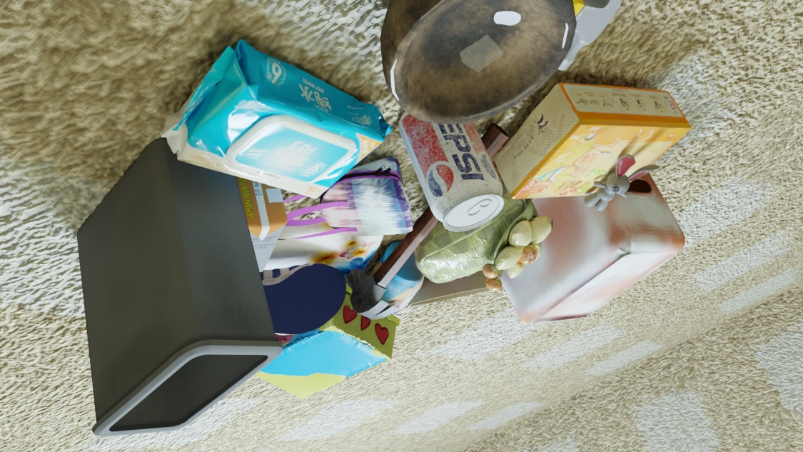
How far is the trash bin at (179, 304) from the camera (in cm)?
63.8
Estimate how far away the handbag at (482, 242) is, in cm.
86.6
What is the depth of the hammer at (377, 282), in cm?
82.0
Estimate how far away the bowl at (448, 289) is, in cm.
106.3
